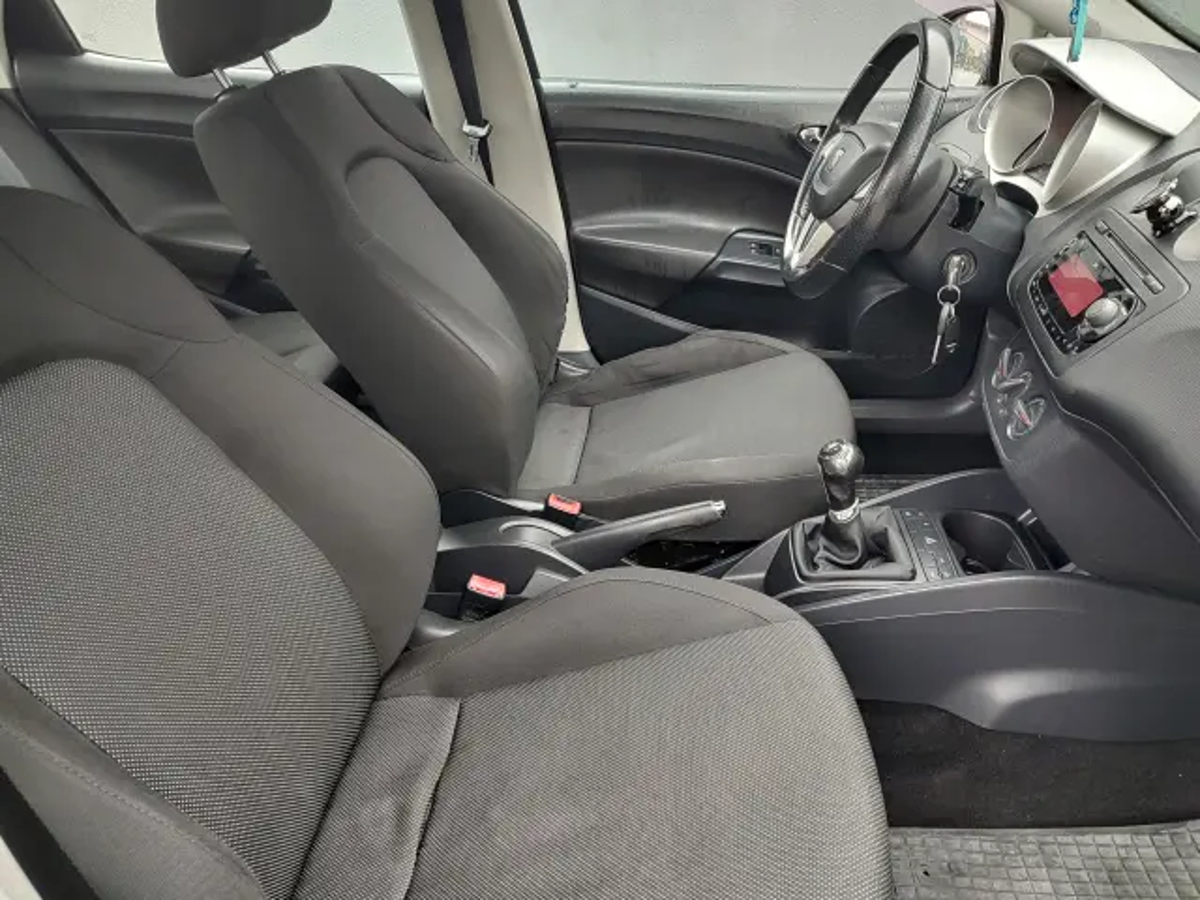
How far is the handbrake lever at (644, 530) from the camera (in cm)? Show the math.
Opposite edges: (566, 558), (726, 507)
Physical size ≈ 18.6 cm
Apparent size = √((726 − 566)² + (558 − 507)²) = 168 px
Focal length ≈ 800 px
Distance from the camera = focal length × physical size ÷ apparent size = 800 × 18.6 ÷ 168 = 88.6 cm
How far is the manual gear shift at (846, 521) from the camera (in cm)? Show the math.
Opposite edges: (841, 439), (841, 582)
Physical size ≈ 15.6 cm
Apparent size = 582 − 439 = 143 px
Distance from the camera = focal length × physical size ÷ apparent size = 800 × 15.6 ÷ 143 = 87.3 cm
